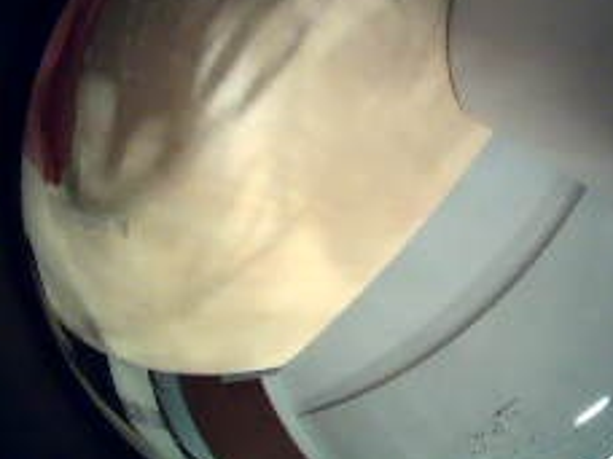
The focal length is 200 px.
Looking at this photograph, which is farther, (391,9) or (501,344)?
(501,344)

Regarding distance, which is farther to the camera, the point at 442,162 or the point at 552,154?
the point at 442,162

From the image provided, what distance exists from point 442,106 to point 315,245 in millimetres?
148

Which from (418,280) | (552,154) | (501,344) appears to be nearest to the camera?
(552,154)

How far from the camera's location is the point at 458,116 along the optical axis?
113 mm

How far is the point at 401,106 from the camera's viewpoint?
9.8 cm

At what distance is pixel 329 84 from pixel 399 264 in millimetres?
731

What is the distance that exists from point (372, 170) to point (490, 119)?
0.318 feet

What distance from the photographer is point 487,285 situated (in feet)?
1.450

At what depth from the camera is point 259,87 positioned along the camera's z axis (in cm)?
7.8

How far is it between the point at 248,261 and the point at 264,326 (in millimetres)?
130

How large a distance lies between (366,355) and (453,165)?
902 mm

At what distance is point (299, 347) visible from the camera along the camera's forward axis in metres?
0.372

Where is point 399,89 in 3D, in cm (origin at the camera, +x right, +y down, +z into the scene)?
(4.9, -8.1, 9.0)

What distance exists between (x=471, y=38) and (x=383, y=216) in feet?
0.502

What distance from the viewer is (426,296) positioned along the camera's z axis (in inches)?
24.07

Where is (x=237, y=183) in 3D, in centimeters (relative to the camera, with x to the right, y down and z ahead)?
(-3.8, -2.3, 11.1)

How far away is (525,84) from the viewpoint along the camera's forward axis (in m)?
0.039

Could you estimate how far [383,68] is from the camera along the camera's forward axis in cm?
7.9

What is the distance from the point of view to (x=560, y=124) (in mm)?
34

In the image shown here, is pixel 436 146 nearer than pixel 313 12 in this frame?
No

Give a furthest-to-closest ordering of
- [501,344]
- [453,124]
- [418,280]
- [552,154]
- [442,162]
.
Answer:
[418,280]
[501,344]
[442,162]
[453,124]
[552,154]

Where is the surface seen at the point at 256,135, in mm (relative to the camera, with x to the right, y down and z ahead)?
(-26, -43, 94)
